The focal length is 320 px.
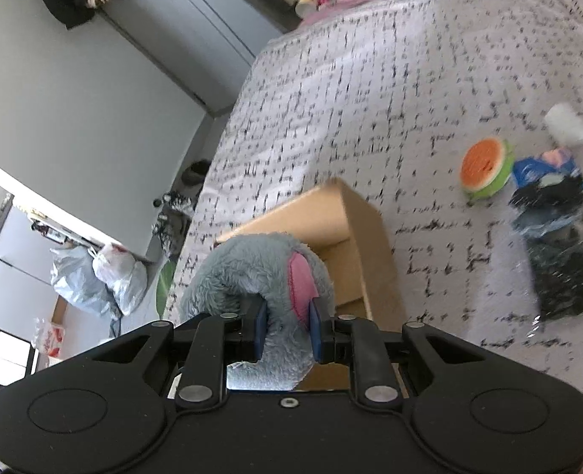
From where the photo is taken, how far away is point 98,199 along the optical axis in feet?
3.897

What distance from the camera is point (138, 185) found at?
1354 millimetres

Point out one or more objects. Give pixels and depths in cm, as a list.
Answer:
- round watermelon-slice cushion (486, 167): 23.3 cm

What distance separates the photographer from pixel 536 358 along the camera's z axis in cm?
17.8

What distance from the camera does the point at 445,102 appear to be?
1.057 ft

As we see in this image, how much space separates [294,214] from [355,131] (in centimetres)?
17.6

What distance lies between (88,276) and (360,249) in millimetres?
1463

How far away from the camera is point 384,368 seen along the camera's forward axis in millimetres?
67

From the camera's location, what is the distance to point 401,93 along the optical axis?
1.237 ft

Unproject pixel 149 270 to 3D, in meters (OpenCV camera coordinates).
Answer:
(-0.673, 0.164, 1.391)

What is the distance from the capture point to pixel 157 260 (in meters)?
1.386

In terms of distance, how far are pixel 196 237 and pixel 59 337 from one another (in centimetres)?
207.3

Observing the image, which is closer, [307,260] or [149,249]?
[307,260]

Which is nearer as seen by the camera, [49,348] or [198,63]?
[198,63]

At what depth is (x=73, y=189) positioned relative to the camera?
108.7cm

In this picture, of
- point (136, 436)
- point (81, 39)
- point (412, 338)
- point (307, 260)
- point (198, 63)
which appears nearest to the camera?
point (136, 436)

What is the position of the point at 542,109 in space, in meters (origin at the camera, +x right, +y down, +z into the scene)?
(0.274, -0.135, 0.240)

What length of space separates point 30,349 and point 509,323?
2917 millimetres
